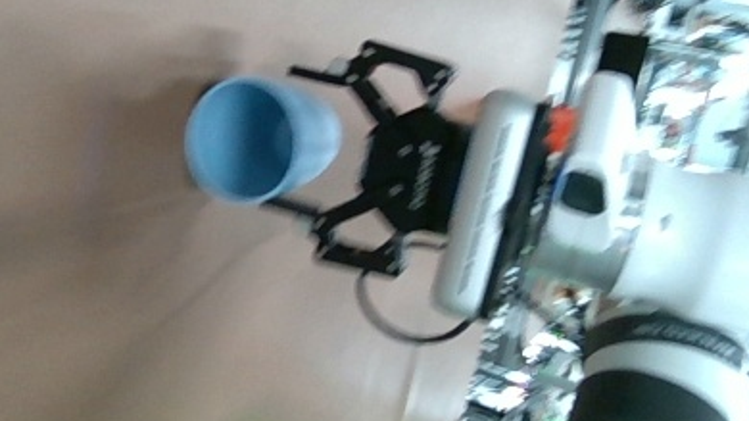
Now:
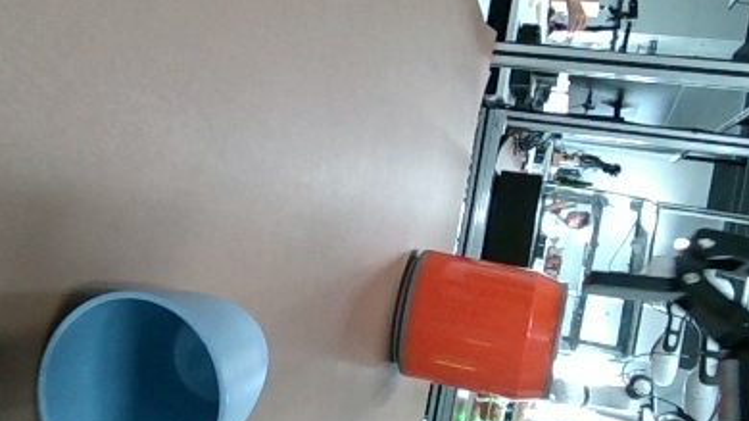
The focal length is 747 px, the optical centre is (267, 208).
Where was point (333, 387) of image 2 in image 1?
hidden
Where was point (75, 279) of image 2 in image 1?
[213, 66]
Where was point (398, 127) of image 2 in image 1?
out of view
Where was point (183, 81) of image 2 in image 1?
out of view
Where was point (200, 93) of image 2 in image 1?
out of view
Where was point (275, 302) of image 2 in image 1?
[356, 113]
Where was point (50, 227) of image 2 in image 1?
[199, 30]
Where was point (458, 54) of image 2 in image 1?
out of view
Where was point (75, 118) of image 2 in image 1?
out of view
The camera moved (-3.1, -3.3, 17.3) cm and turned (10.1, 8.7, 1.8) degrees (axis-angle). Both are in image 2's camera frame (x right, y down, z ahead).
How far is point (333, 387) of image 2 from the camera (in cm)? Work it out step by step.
Match in image 1: hidden, so can't triangulate
Depth by eye: about 73.9 cm
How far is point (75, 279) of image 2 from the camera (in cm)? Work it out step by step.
Match in image 1: (213, 66)
Lens distortion: small
Without the rotation = (213, 66) rotated by (-10.1, -8.7, -1.8) degrees = (96, 201)
Parallax in y = 201 - 279 = -78 px
Pixels from centre = 201 - 208 = -7 px
Depth = (focal length * move down - pixels from centre * move ahead) / parallax = (747 * (-3.3) - (-7) * 17.3) / (-78) = (-2465.1 - (-121.1)) / (-78) = -2344 / (-78) = 30.1 cm
